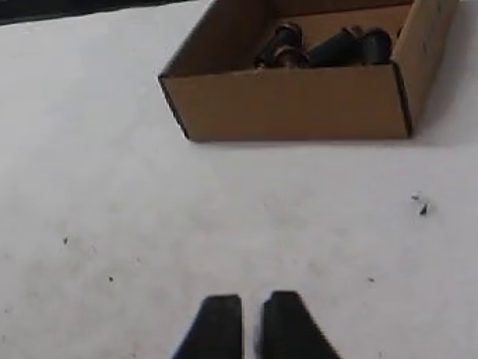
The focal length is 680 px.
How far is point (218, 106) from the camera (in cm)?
42.0
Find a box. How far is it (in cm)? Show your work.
Position in the image: (291, 109)
Opposite edges: (180, 46), (448, 33)
Span in pixels = √((448 - 180)² + (46 - 33)²) = 268 px
Real span ≈ 17.2 cm
Depth = focal length × real span / span in pixels = 680 × 17.2 / 268 = 43.6 cm
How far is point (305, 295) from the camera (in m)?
0.32
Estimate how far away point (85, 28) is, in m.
0.66
